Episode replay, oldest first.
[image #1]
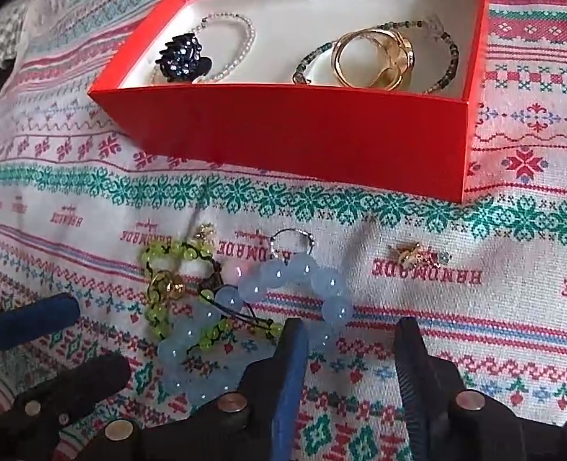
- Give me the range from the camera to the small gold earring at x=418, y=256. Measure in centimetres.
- 13.4 cm, roughly.
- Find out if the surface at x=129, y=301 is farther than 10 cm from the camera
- Yes.
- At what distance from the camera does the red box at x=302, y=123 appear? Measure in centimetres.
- The camera is 13.2 cm from the red box at x=302, y=123.
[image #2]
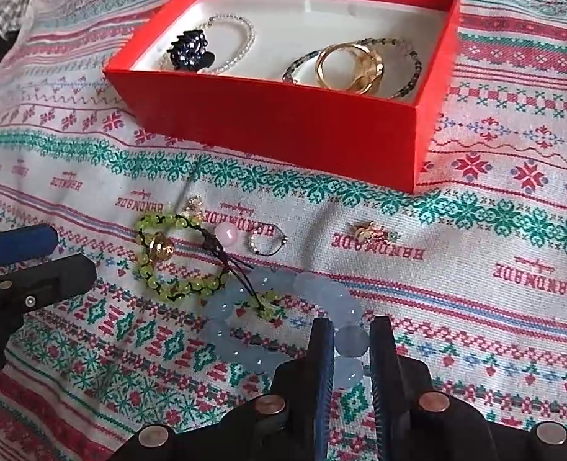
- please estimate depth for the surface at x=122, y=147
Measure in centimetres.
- 24.2 cm.
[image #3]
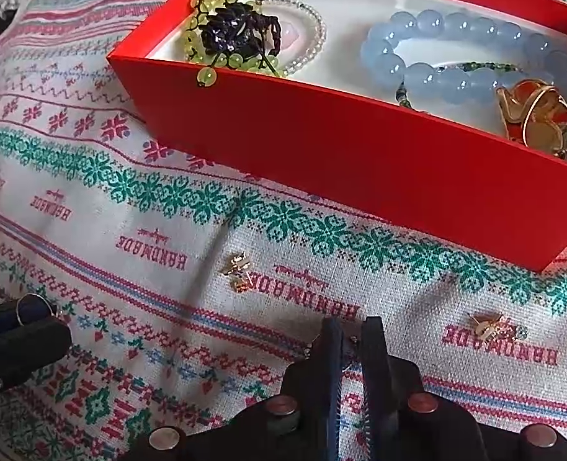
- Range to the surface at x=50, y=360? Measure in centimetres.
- Around 12.5 cm.
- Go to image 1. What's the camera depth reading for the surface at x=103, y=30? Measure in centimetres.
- The surface at x=103, y=30 sits about 31.6 cm away.
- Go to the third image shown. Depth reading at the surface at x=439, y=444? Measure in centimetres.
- Its depth is about 6.3 cm.
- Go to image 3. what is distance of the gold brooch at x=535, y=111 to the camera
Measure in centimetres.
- That's 8.9 cm.
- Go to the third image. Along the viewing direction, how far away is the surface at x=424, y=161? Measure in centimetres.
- That's 9.9 cm.
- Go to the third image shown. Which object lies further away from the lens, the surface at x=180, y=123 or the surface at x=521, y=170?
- Looks like the surface at x=180, y=123.
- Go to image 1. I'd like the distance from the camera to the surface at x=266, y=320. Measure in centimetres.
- Its depth is about 15.1 cm.
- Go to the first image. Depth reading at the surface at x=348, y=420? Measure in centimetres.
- The surface at x=348, y=420 sits about 12.2 cm away.
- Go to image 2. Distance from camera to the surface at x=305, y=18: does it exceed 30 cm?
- No.
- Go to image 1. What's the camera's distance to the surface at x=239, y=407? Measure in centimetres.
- 7.9 cm.
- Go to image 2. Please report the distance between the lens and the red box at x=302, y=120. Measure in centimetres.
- Close to 15.9 cm.
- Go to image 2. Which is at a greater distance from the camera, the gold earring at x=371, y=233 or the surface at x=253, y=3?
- The surface at x=253, y=3 is more distant.
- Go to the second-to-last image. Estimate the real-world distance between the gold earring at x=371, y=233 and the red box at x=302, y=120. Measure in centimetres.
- roughly 5.8 cm
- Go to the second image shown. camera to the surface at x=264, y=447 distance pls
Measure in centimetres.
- It's roughly 7.0 cm from the lens.
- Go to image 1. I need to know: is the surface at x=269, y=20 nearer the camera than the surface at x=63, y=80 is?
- Yes.
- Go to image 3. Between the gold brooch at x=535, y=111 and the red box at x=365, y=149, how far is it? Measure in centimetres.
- That's roughly 5.3 cm.
